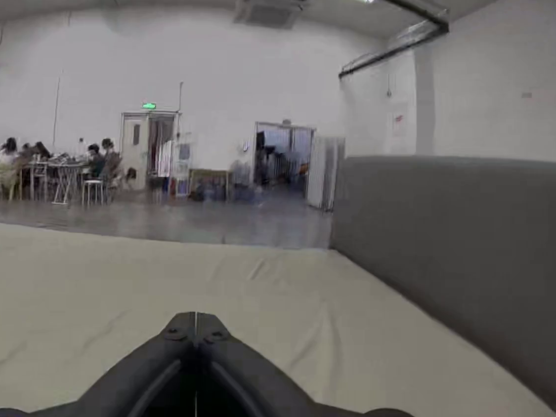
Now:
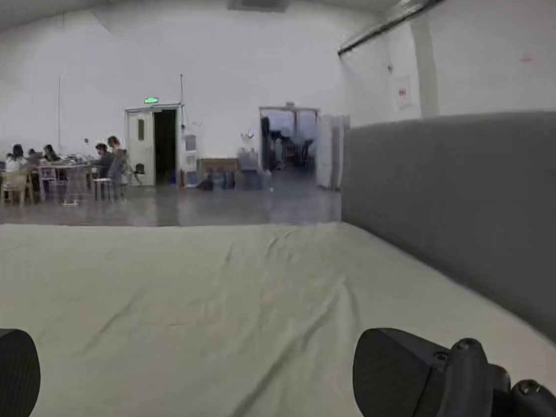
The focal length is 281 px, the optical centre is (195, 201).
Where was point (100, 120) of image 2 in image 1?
[96, 120]
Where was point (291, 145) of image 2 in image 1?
[284, 162]
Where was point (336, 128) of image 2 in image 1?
[330, 149]
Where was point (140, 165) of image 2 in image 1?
[132, 170]
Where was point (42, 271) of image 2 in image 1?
[27, 278]
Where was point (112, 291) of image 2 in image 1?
[97, 306]
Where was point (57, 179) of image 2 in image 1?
[48, 176]
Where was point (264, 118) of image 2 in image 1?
[260, 133]
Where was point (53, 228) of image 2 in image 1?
[40, 231]
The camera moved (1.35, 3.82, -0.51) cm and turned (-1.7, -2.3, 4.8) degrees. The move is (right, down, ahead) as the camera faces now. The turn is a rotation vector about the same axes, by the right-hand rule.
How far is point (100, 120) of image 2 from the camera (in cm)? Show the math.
In image 1: (96, 120)
Lens distortion: too large to triangulate
Depth by eye ~ 719.8 cm
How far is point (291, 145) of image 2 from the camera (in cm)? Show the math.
In image 1: (284, 162)
Lens distortion: small
With the camera's turn undone = (284, 162) rotated by (1.7, 2.3, -4.8) degrees = (293, 145)
Parallax in x = 293 - 291 = 2 px, too small to triangulate
Depth by eye ~ 778.4 cm
